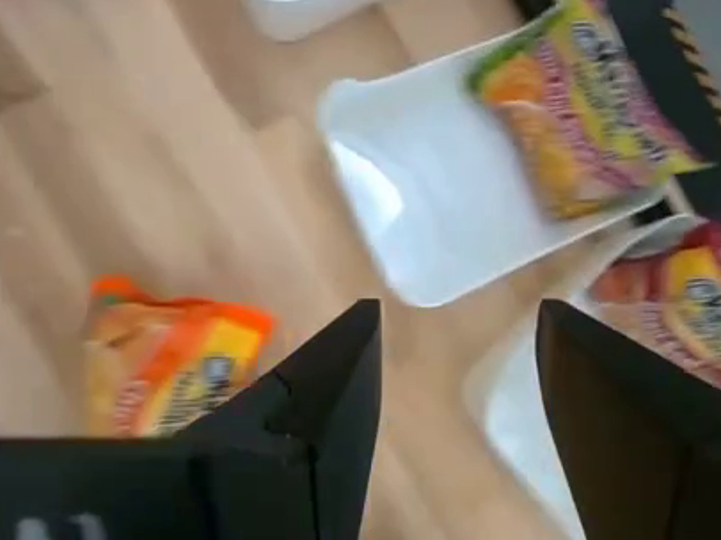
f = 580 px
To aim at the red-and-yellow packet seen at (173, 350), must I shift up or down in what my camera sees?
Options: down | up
down
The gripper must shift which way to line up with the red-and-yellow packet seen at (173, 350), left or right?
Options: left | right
left
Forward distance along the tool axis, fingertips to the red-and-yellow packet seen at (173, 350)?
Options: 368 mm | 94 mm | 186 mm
186 mm
